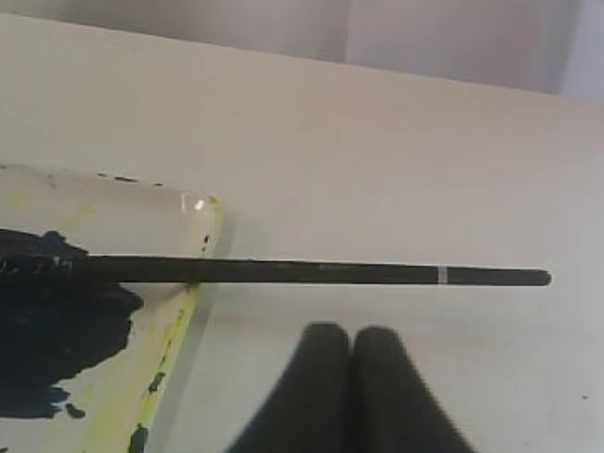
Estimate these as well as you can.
Locate a brush and estimate the distance from the camera (mm). -> (320,273), 437 mm
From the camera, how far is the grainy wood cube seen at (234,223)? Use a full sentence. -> The camera can't see the grainy wood cube from here.
Could you check if the spot at pixel (114,407) is closer to the camera than 170 mm? Yes or no? -> no
If I'm looking through this camera, how far away is the tray seen at (163,371)? Use a full sentence. -> The camera is separated from the tray seen at (163,371) by 405 mm.
